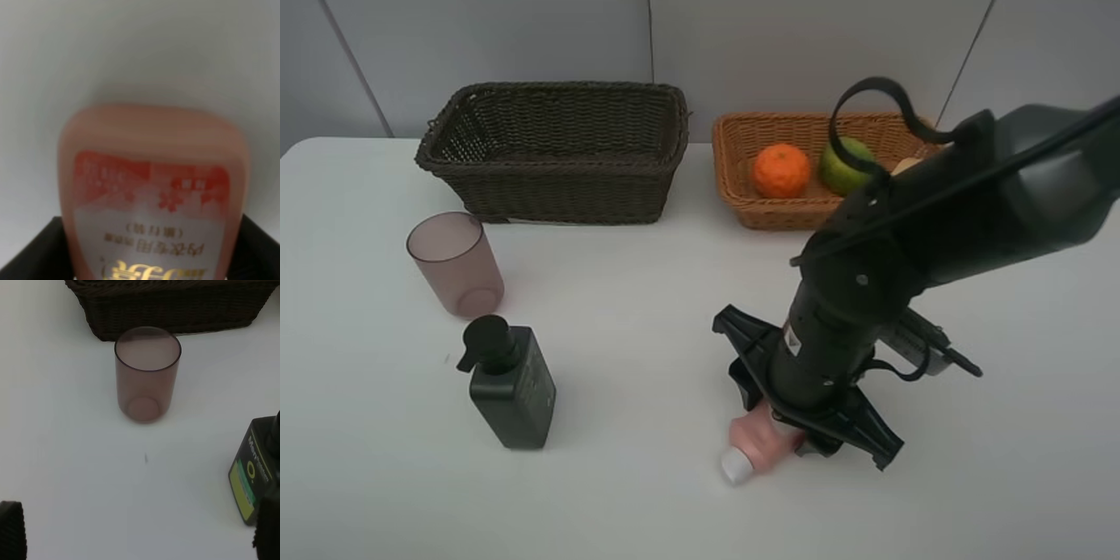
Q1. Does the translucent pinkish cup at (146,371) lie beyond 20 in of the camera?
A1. No.

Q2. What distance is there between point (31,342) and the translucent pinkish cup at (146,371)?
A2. ~9.1 in.

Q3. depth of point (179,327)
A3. ~20.2 in.

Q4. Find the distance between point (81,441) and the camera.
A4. ~16.3 in.

